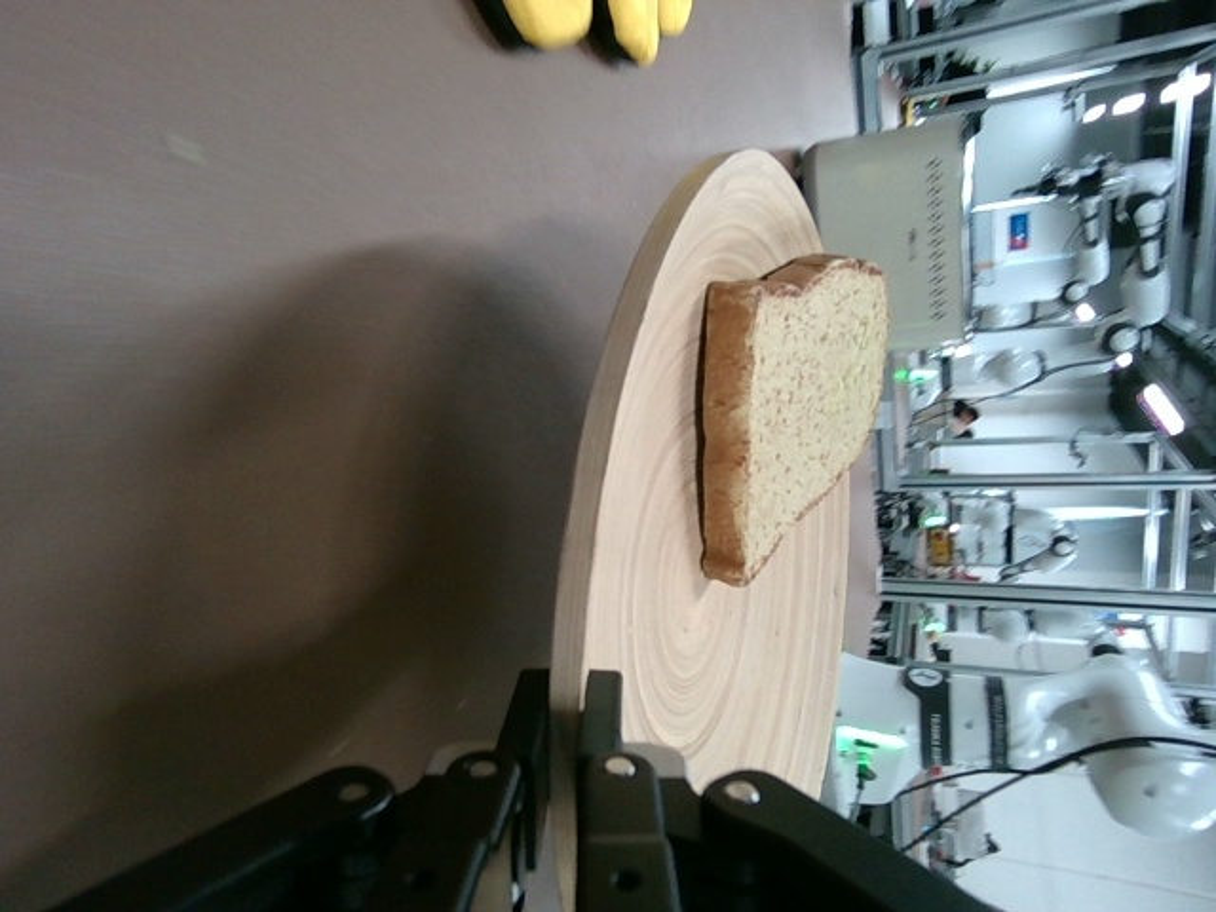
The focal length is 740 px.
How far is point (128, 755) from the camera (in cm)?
15.1
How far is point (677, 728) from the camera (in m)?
0.233
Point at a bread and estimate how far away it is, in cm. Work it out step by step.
Position in the image: (795, 337)
Edges: (786, 531), (799, 260)
Span in pixels = √((799 - 786)² + (531 - 260)²) = 271 px
Real span ≈ 9.5 cm
Distance = focal length × real span / span in pixels = 740 × 9.5 / 271 = 25.9 cm
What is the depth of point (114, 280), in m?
0.150
